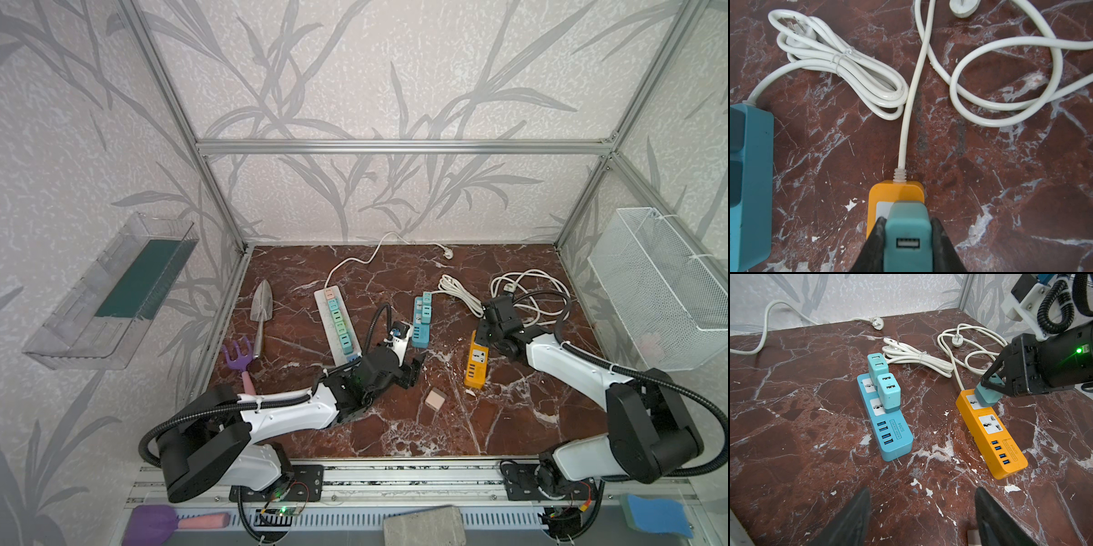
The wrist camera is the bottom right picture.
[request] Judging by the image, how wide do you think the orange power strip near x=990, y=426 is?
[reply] ~2.2 inches
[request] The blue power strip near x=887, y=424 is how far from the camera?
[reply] ~9.4 inches
